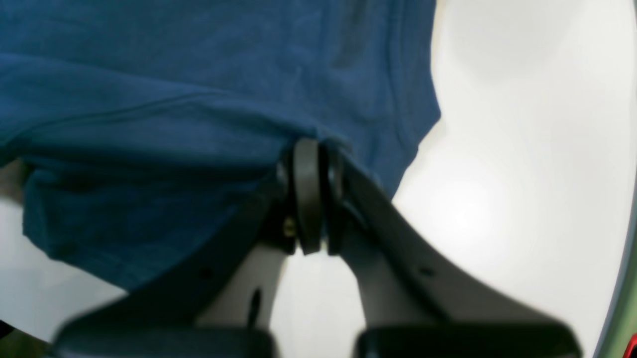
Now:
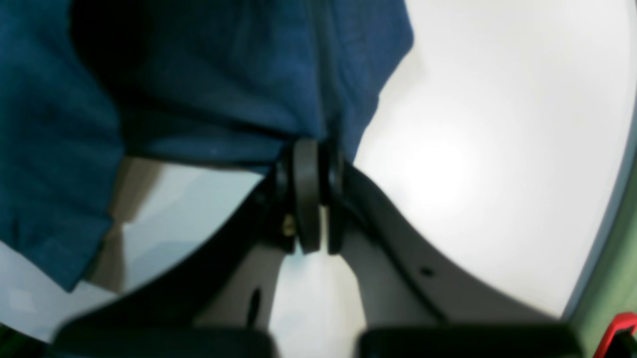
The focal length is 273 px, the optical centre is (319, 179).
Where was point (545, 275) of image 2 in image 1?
[587, 311]
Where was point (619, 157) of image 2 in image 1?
[625, 221]
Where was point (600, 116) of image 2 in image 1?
[605, 194]
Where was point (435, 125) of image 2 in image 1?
[492, 204]
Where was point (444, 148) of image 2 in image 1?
[500, 219]
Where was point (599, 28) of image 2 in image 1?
[593, 140]
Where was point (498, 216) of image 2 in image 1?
[544, 265]
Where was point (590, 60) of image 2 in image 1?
[591, 160]
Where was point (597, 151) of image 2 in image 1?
[608, 218]
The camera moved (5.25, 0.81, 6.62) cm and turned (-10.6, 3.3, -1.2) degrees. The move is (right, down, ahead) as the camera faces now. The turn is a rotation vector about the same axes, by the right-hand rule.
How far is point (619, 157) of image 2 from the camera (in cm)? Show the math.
Match in image 1: (625, 221)
Lens distortion: too large to triangulate
Depth ≈ 12.3 cm
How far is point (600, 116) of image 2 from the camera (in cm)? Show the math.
Match in image 1: (605, 194)
Lens distortion: small
Corrected for the turn = (605, 194) rotated by (10.6, -3.3, 1.2) degrees = (575, 149)
Parallax in y = 149 − 116 = 33 px
Pixels from centre = 149 − 179 = -30 px
Depth = (focal length × move down − pixels from centre × move ahead) ÷ parallax = (273 × 0.81 − (-30) × 6.62) ÷ 33 = (221.13 − (-198.6)) ÷ 33 = 419.73 ÷ 33 = 12.7 cm
